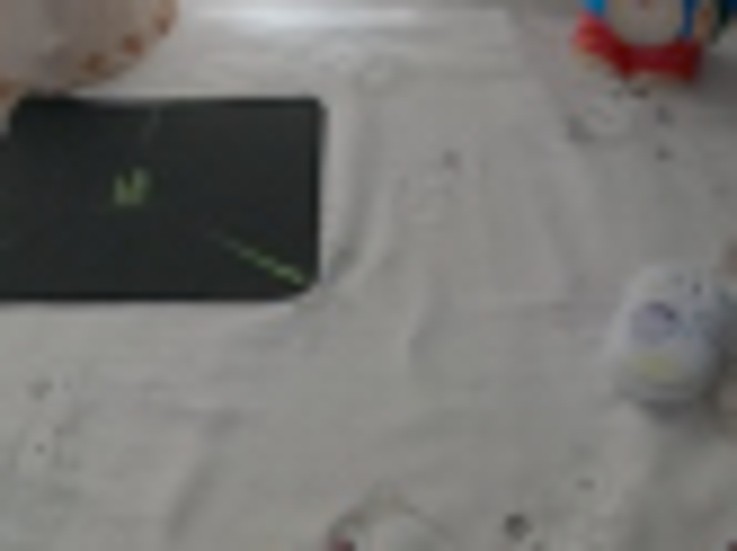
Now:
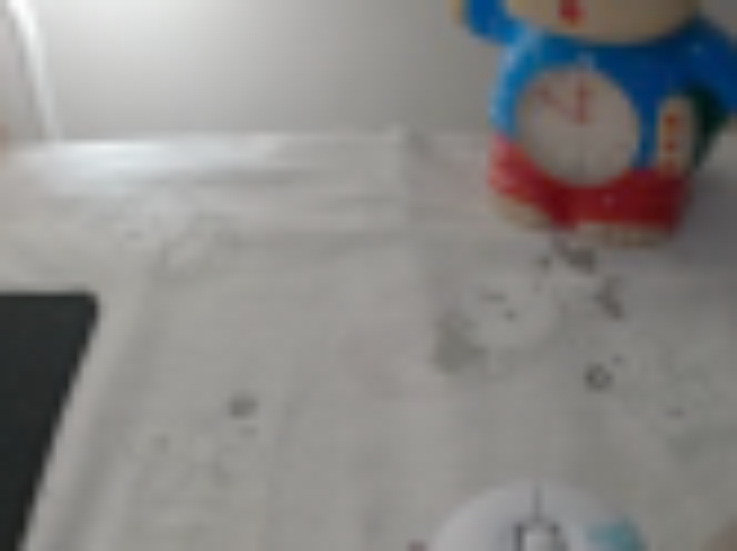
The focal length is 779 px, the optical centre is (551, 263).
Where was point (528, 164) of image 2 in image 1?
[608, 31]
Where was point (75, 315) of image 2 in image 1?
[304, 111]
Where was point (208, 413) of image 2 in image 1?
[429, 163]
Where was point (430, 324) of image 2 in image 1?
[558, 121]
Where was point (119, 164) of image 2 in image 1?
[293, 19]
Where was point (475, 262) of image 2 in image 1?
[576, 90]
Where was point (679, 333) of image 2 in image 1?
[705, 137]
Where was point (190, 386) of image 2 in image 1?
[414, 149]
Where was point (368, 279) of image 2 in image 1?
[511, 96]
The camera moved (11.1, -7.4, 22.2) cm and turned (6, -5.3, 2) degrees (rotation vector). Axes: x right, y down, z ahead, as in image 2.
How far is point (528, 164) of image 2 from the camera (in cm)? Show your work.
In image 1: (608, 31)
Lens distortion: small
Corrected for the turn = (608, 31) rotated by (-6, 5.3, -2) degrees = (672, 112)
Shift in x = 672 - 528 = 144 px
Pixels from centre = 672 - 551 = 121 px
Depth = (focal length × move right - pixels from centre × move ahead) / shift = (779 × 11.1 - 121 × 22.2) / 144 = (8646.9 - 2686.2) / 144 = 5960.7 / 144 = 41.4 cm
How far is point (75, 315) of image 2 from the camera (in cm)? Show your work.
In image 1: (304, 111)
Lens distortion: too large to triangulate
Estimated depth ≈ 33.8 cm
